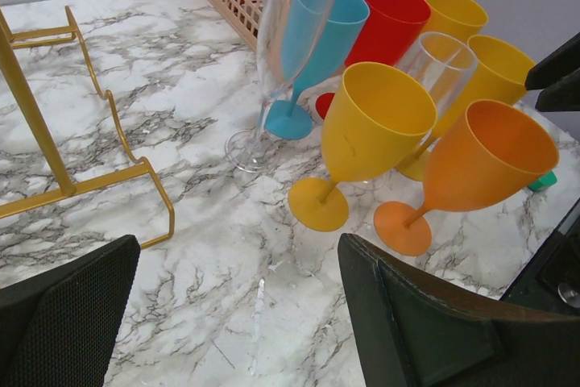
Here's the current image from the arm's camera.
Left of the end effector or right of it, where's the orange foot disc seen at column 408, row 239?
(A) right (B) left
A
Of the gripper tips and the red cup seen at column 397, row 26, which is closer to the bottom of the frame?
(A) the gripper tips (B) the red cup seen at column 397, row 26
A
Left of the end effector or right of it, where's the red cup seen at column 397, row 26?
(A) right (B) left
A
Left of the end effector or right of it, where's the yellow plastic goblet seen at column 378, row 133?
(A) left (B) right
B
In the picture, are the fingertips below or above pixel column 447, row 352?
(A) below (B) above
B
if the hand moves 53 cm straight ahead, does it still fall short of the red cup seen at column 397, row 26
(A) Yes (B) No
B
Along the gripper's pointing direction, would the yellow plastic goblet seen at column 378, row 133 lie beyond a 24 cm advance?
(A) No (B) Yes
A
